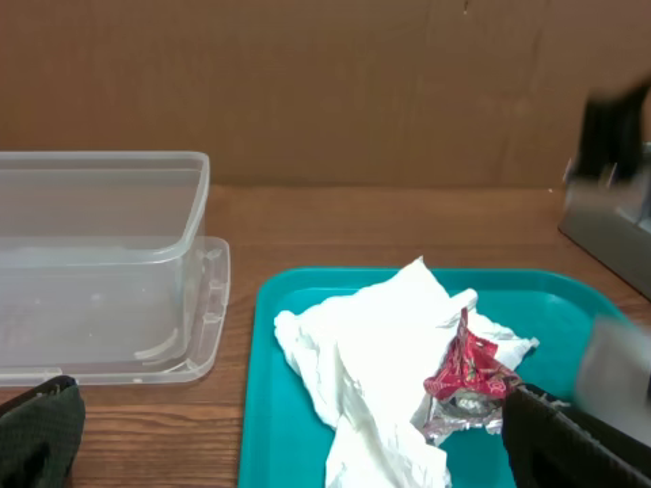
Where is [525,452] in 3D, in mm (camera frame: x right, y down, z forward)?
(40, 42, 90)

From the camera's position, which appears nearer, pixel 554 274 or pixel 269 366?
pixel 269 366

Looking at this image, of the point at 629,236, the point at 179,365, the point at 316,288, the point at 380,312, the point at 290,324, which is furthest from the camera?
the point at 629,236

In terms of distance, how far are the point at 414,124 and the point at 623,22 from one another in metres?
0.267

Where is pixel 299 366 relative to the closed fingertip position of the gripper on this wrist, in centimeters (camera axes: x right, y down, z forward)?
(-1.1, 5.1, 20.8)

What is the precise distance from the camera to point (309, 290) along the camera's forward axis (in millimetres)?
393

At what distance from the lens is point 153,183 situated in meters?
0.384

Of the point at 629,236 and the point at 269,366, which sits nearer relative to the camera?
the point at 269,366

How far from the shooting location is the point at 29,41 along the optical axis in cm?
49.0

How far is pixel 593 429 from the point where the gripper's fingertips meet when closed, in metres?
0.055

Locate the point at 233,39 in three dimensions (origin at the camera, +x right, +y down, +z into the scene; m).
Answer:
(-0.108, -0.240, 0.511)

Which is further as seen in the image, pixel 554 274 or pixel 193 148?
pixel 193 148

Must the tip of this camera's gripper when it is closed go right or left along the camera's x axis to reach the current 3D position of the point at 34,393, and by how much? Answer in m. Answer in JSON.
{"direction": "left", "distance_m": 0.046}

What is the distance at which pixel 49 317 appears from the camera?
0.876ft

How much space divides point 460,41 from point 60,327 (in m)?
0.520

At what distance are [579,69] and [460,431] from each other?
503 mm

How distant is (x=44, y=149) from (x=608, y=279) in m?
0.683

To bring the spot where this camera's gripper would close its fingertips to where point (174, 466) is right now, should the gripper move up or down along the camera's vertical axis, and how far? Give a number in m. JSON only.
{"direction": "down", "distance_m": 0.094}

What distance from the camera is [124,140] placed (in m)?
0.562

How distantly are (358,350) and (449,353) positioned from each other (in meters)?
0.066

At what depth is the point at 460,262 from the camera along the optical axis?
1.517 feet

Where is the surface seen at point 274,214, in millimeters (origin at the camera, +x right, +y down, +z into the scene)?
(-62, -35, 529)

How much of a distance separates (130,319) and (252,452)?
11.4cm

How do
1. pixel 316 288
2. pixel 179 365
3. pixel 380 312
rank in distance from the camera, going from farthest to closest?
pixel 316 288 → pixel 380 312 → pixel 179 365

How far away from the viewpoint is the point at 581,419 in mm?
78

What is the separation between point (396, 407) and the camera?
0.873 feet

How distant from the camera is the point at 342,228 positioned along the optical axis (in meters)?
0.508
